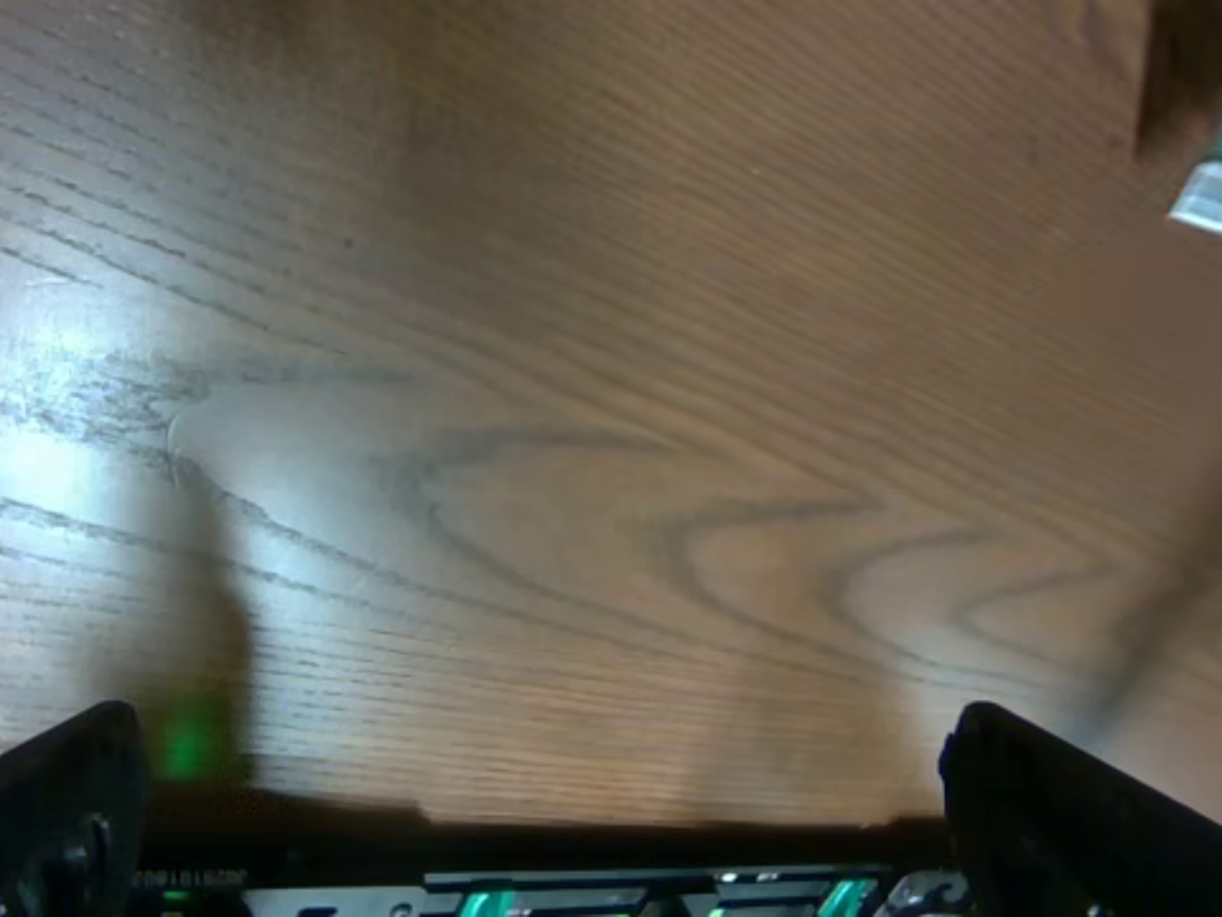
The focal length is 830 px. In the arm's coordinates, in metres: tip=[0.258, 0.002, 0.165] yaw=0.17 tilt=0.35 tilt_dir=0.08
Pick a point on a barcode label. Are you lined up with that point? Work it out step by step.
Barcode label: pixel (1220, 202)
Spot straight below the gripper: (328, 309)
Offset right in the image ≈ 0.297 m
Offset up in the image ≈ 0.023 m
Image right, in the arm's axes = (cos(yaw), sin(yaw)) = (cos(0.17), sin(0.17)) = (0.986, 0.169)
Image up, in the arm's axes = (-sin(yaw), cos(yaw)) = (-0.169, 0.986)
Move = offset right × image right + offset up × image up = 0.297 × (0.986, 0.169) + 0.023 × (-0.169, 0.986) = (0.289, 0.073) m
Goal = tip + move = (0.258, 0.002) + (0.289, 0.073) = (0.547, 0.075) m
Distance to move = √(0.289² + 0.073²) = 0.298 m
Lined up (within 0.02 m)? 0.298 ≥ 0.02, so no
